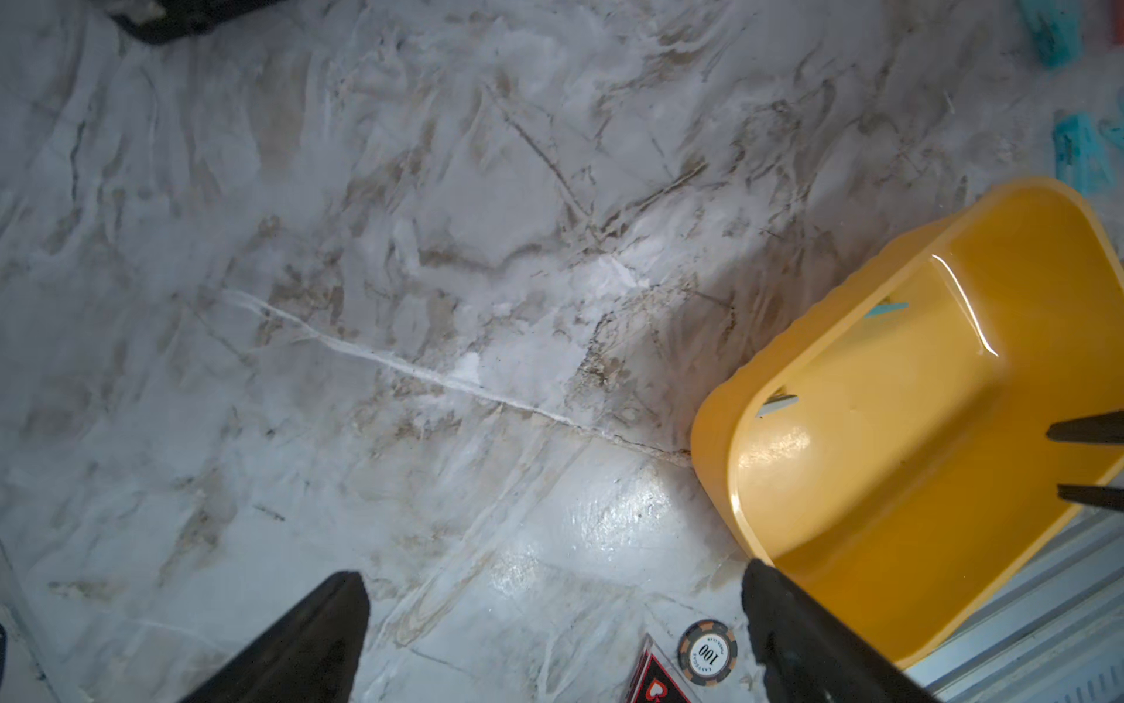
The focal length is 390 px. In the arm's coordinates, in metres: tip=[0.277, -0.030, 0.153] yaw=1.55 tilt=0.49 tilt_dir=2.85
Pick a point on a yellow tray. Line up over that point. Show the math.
Yellow tray: at (887, 487)
Where the gripper would land: (523, 455)
Error right in the image ≈ 0.247 m
Error up in the image ≈ -0.027 m
Image right, in the arm's axes = (cos(yaw), sin(yaw)) = (cos(1.55), sin(1.55)) = (0.021, 1.000)
Image up, in the arm's axes = (-sin(yaw), cos(yaw)) = (-1.000, 0.021)
Move = error right × image right + error up × image up = 0.247 × (0.021, 1.000) + (-0.027) × (-1.000, 0.021) = (0.032, 0.246) m
New position = tip + move = (0.277, -0.030) + (0.032, 0.246) = (0.309, 0.216) m
Length of the move = √(0.032² + 0.246²) = 0.248 m
Lined up before moving (within 0.02 m)? 0.248 ≥ 0.02, so no
